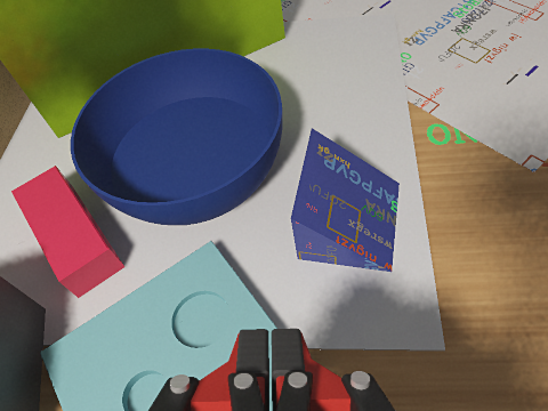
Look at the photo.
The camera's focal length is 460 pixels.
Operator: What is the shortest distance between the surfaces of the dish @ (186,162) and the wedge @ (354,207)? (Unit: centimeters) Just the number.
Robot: 2.0
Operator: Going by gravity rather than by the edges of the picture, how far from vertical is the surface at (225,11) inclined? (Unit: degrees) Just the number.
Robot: 0
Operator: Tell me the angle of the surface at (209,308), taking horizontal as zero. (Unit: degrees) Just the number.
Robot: 0
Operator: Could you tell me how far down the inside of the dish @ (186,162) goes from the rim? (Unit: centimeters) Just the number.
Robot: 3.5
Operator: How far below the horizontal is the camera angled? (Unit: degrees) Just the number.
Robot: 55
